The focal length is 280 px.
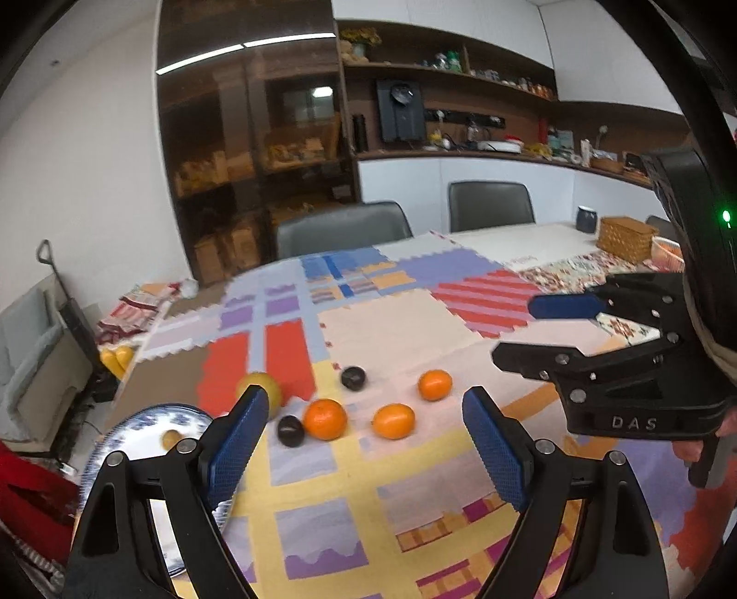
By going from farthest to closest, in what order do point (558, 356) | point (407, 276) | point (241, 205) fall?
point (241, 205)
point (407, 276)
point (558, 356)

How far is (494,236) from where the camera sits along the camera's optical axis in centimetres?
71.2

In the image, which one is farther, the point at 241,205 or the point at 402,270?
the point at 241,205

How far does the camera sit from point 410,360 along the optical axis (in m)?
0.33

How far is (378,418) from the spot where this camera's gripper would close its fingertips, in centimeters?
11.7

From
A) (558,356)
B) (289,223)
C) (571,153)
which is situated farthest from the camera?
(571,153)

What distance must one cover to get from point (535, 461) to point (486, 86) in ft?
6.73

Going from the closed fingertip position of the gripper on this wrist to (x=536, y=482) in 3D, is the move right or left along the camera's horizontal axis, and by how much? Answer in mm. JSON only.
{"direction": "right", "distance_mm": 49}

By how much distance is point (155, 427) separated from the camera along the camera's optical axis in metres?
0.24

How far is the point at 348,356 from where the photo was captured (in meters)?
0.35

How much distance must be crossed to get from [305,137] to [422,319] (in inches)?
46.53

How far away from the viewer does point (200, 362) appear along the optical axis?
36.3cm

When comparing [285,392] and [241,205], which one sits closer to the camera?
[285,392]

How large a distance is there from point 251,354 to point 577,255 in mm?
767

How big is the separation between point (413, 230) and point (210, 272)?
0.99 meters

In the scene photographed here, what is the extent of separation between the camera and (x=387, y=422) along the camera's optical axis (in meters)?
0.23

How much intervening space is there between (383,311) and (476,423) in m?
0.34

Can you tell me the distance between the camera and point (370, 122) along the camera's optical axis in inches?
51.73

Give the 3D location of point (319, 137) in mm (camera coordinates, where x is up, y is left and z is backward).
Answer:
(826, 214, -1135)

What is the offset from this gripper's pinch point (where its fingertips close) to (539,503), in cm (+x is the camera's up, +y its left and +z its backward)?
(-1.4, -4.5, 8.0)

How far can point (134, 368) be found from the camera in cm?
35.7

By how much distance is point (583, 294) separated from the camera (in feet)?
0.46

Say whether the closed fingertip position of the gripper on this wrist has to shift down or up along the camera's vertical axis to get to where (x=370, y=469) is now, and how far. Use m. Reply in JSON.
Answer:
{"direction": "down", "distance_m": 0.096}

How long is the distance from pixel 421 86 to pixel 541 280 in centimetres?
151.8

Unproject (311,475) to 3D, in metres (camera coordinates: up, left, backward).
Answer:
(-0.138, 0.046, -0.210)

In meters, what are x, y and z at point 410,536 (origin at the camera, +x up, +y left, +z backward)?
(-0.161, -0.032, -0.157)

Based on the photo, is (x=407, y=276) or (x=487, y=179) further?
(x=487, y=179)
